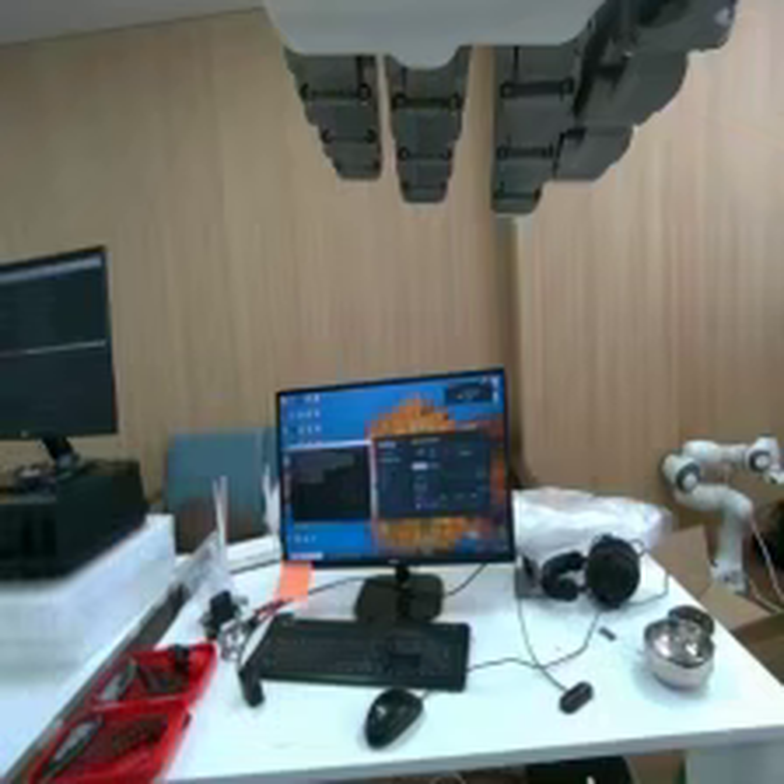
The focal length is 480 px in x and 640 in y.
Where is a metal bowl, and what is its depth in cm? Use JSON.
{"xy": [680, 649], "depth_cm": 81.4}
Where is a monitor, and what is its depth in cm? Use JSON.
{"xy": [397, 470], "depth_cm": 111.5}
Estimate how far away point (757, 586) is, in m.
2.642
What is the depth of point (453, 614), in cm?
107.4
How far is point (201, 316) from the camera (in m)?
2.819
